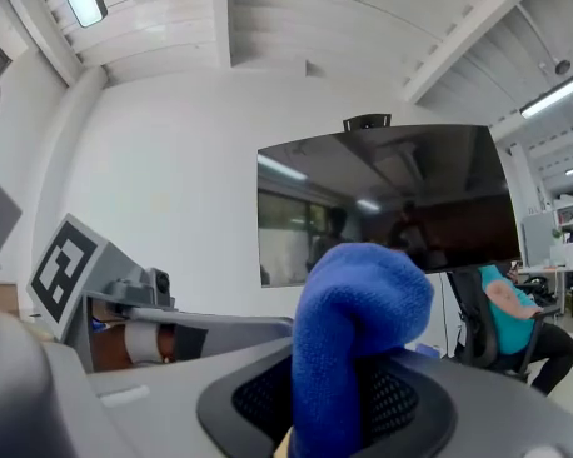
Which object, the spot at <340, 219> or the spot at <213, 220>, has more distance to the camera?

the spot at <213, 220>

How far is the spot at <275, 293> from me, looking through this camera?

109.3 cm

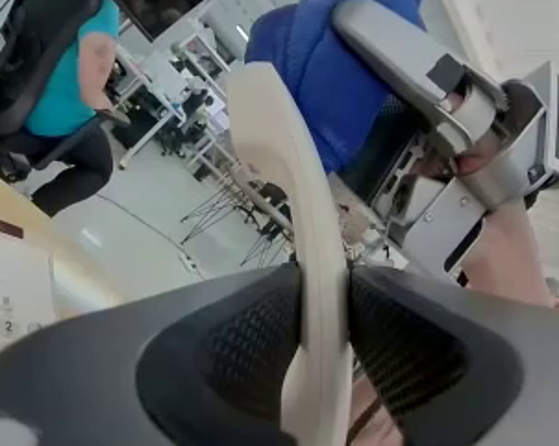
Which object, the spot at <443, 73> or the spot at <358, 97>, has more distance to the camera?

the spot at <358, 97>

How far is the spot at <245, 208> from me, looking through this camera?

470.0 cm

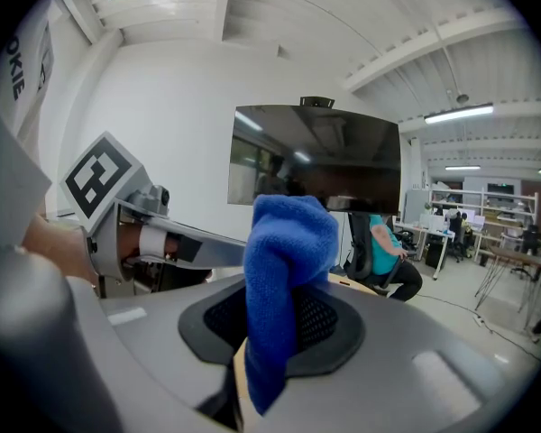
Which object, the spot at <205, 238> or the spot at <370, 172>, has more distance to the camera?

the spot at <370, 172>

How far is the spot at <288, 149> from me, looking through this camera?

79.0 cm

